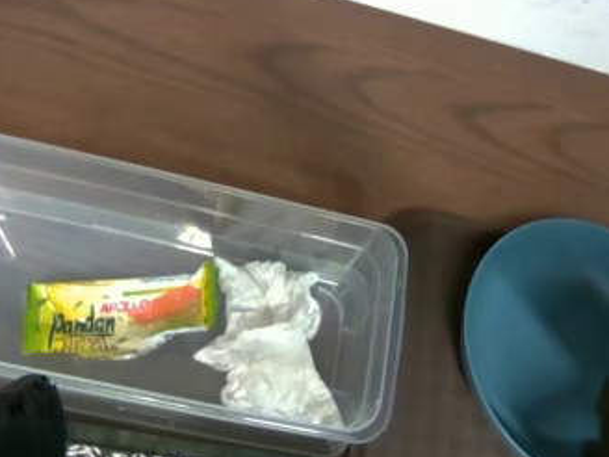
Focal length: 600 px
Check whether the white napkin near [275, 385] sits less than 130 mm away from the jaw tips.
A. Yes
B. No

B. No

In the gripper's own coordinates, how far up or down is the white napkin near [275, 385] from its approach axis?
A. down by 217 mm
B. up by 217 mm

A. down by 217 mm

